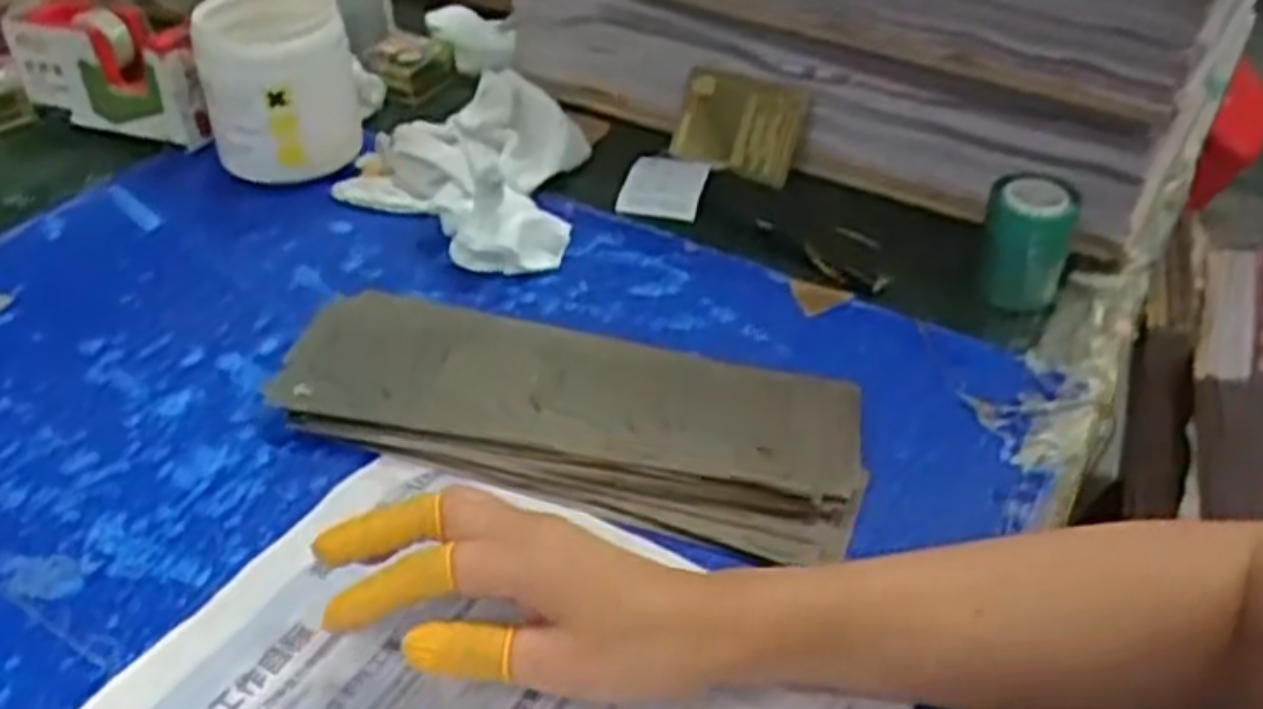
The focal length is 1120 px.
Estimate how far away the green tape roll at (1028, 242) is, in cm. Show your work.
Edges: (1039, 174), (1012, 311)
Real size ~ 8.0 cm
Size in pixels = sqrt((1039 - 1012)**2 + (311 - 174)**2) = 140 px
Distance from the camera = focal length * real size / size in pixels = 1120 * 8.0 / 140 = 64.0 cm
